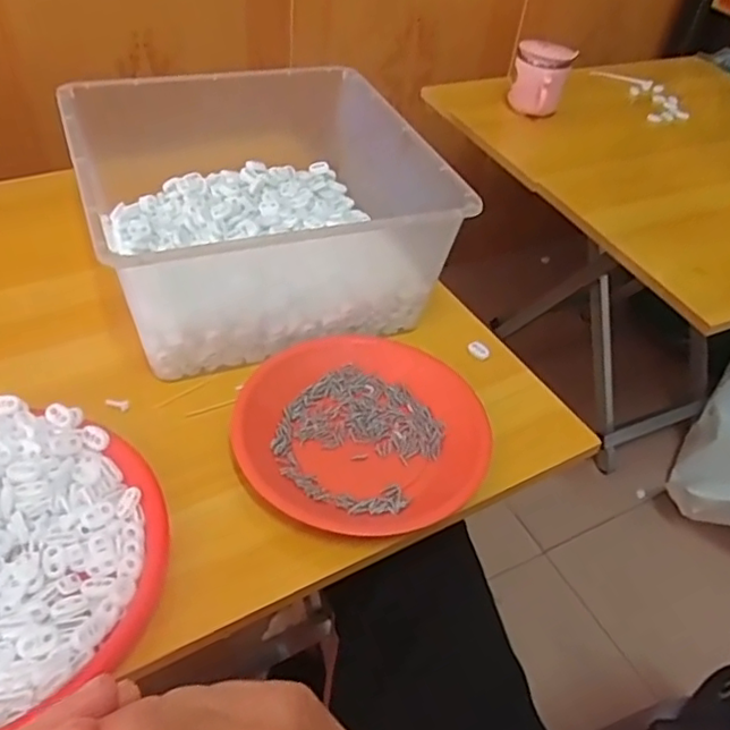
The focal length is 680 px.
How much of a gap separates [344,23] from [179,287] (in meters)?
0.612

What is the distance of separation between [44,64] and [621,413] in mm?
1093

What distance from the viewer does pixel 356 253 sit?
0.590 metres

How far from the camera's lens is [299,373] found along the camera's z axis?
0.570 metres

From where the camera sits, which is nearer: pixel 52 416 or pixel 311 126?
pixel 52 416

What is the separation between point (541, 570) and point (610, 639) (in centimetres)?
13.3

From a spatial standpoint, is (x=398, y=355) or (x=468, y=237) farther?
(x=468, y=237)

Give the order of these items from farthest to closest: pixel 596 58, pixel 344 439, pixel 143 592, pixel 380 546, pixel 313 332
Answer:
1. pixel 596 58
2. pixel 313 332
3. pixel 344 439
4. pixel 380 546
5. pixel 143 592

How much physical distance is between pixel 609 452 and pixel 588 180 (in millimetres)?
452

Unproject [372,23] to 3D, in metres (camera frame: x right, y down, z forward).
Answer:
(0.011, -0.503, 1.000)

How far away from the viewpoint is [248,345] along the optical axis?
1.883 ft

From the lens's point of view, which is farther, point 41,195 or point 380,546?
point 41,195

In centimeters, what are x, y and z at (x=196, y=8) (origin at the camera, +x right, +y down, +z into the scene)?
(-22.4, -47.5, 90.5)

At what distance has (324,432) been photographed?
54.1 cm

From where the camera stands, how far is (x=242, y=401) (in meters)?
0.519

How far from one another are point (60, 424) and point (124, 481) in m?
0.060

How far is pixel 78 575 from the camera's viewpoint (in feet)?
1.417

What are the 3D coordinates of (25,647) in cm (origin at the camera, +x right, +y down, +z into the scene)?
(-19.0, 15.8, 38.1)

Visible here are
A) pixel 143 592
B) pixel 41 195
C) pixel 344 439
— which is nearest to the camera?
pixel 143 592

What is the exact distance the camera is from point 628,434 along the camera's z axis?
3.835 ft

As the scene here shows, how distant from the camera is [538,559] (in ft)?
3.414

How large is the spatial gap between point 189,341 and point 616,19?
109.6cm

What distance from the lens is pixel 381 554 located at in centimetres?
47.8
